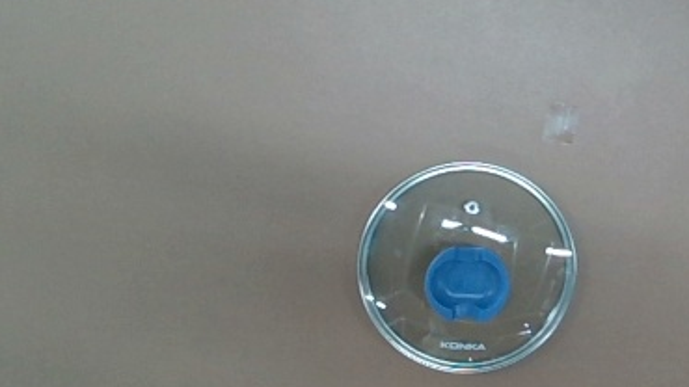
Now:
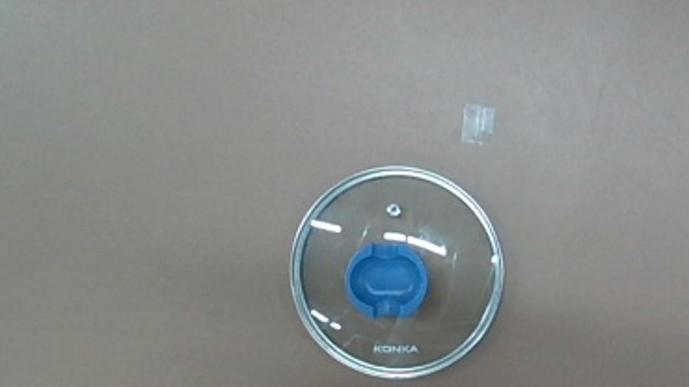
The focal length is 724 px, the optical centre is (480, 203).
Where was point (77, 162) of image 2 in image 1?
[128, 135]
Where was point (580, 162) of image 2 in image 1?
[660, 170]
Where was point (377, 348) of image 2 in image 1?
[444, 344]
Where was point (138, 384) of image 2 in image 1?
[190, 367]
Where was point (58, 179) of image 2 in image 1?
[107, 152]
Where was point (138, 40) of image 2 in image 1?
[200, 6]
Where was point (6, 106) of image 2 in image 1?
[48, 69]
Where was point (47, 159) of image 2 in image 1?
[94, 129]
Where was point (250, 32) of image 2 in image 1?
[325, 7]
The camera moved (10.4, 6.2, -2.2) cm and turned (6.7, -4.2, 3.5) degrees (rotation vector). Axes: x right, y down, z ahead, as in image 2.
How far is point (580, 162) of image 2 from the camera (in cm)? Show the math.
In image 1: (660, 170)
Lens distortion: small
Corrected for the turn = (660, 170) rotated by (-6.7, 4.2, -3.5) degrees = (718, 242)
Parallax in x = 718 - 580 = 138 px
Pixels from centre = 718 - 480 = 238 px
Depth = (focal length × move right - pixels from centre × move ahead) / parallax = (724 × 10.4 - 238 × (-2.2)) / 138 = (7529.6 - (-523.6)) / 138 = 8053.2 / 138 = 58.4 cm
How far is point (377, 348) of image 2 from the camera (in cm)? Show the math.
In image 1: (444, 344)
Lens distortion: small
Corrected for the turn = (444, 344) rotated by (-6.7, 4.2, -3.5) degrees = (508, 435)
Parallax in x = 508 - 377 = 131 px
Pixels from centre = 508 - 480 = 28 px
Depth = (focal length × move right - pixels from centre × move ahead) / parallax = (724 × 10.4 - 28 × (-2.2)) / 131 = (7529.6 - (-61.6)) / 131 = 7591.2 / 131 = 57.9 cm
